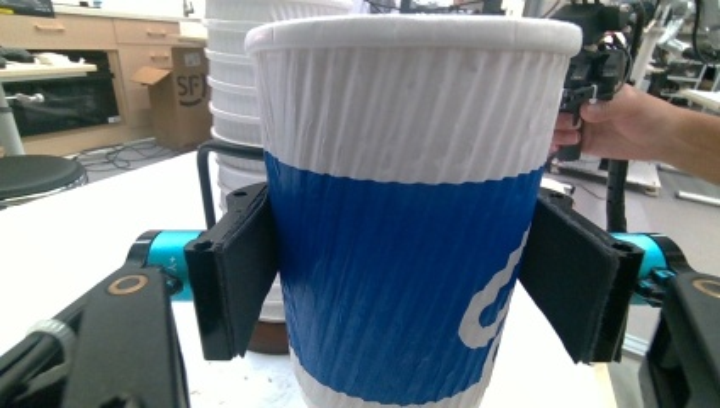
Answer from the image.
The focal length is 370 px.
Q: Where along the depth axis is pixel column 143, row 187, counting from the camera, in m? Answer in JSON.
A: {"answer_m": 0.44}
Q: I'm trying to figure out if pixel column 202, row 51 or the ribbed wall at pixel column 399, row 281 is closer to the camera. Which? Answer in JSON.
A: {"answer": "ribbed wall at pixel column 399, row 281"}
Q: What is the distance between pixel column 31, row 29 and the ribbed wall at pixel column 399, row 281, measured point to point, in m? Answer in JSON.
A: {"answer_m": 2.78}
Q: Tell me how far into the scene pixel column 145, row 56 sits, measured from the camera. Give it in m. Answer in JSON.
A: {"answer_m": 2.54}
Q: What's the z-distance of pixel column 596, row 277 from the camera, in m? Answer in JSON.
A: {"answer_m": 0.07}
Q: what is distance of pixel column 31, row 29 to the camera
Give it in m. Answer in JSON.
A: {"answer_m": 1.98}
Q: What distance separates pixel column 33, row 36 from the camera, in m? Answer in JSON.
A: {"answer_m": 1.99}
